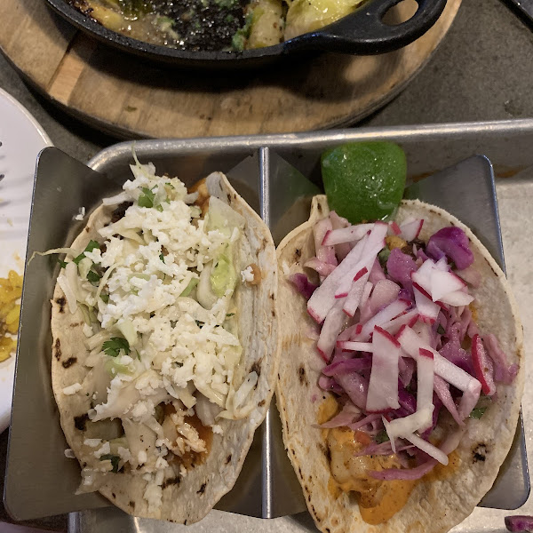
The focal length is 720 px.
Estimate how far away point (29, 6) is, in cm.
35.8
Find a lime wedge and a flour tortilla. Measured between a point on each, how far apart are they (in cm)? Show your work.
Lime wedge: at (364, 179), depth ≈ 31.0 cm
Flour tortilla: at (251, 359), depth ≈ 28.5 cm
Offset across the image ≈ 8.8 cm
Depth offset = 31.0 - 28.5 = 2.5 cm
Straight-line distance = √(offset across the image² + depth offset²) = √(8.8² + 2.5²) = 9.1 cm
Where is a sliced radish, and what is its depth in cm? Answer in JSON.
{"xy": [332, 284], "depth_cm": 30.1}
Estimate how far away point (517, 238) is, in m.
0.356
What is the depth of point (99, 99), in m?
0.347
